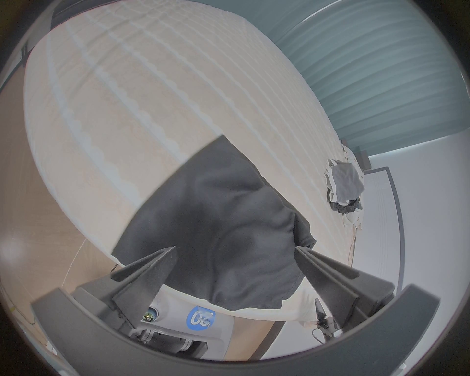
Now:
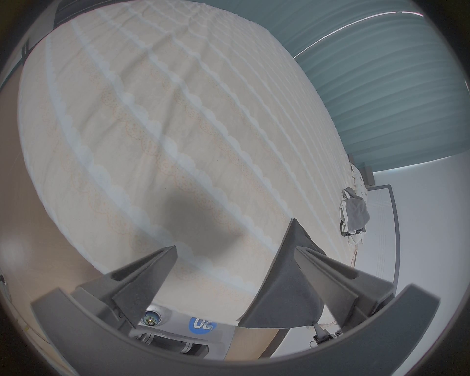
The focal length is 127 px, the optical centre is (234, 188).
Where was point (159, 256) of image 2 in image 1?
on the gripper
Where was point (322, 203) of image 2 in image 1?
[288, 149]
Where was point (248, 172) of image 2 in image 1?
[158, 82]
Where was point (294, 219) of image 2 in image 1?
[223, 136]
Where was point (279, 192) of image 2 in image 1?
[200, 104]
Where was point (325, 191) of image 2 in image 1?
[294, 141]
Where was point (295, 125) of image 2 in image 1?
[244, 70]
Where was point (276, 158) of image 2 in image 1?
[203, 81]
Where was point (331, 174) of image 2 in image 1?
[306, 133]
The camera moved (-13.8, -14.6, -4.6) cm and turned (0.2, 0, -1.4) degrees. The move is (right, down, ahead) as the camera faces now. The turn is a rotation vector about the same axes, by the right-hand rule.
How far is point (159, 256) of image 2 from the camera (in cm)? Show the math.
Same point in image 1: it moves with the camera, so can't triangulate
Estimated depth ≈ 6.8 cm
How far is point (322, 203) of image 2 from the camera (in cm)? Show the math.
Same point in image 1: (288, 149)
Lens distortion: too large to triangulate
Estimated depth ≈ 35.8 cm
